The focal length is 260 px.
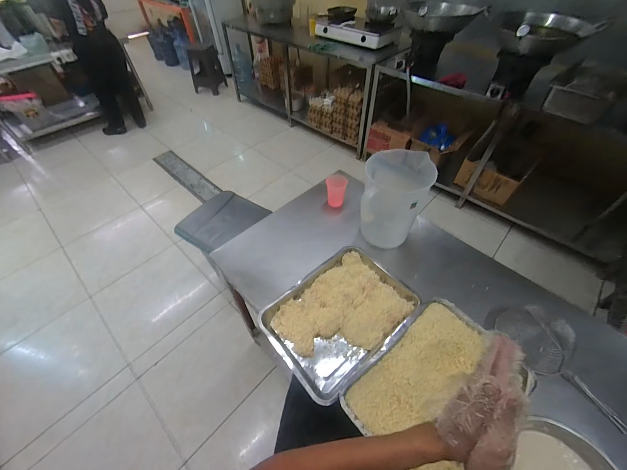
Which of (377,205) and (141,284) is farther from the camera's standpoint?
(141,284)

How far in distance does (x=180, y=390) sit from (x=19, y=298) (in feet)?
4.192

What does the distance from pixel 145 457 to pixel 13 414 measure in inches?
29.29

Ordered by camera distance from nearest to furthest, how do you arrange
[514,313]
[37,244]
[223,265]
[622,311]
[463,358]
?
[463,358] → [514,313] → [223,265] → [622,311] → [37,244]

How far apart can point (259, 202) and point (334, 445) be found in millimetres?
1883

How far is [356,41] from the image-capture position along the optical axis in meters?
2.172

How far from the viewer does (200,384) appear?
1.358 m

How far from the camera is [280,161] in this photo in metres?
2.501

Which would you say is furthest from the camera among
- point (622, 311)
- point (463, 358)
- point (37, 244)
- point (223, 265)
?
point (37, 244)

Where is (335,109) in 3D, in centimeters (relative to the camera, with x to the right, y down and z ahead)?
(20.7, -116.8, 243.8)

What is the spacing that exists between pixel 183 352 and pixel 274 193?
132.7cm

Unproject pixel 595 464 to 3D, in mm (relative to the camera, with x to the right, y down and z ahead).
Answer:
(524, 426, 490)

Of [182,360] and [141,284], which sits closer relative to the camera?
[182,360]

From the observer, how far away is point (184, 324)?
1.646 m

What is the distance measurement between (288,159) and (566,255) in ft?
7.120

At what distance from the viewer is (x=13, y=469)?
115.7 centimetres

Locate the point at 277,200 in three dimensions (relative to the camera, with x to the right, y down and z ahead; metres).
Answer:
(-0.287, -0.284, 2.126)

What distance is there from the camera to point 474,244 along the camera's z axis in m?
2.113

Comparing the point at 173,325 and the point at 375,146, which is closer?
the point at 173,325

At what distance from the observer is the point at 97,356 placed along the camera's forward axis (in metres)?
1.501

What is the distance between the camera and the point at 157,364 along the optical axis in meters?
1.425

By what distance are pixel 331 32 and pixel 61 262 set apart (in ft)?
8.919

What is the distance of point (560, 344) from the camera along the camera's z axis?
669 mm
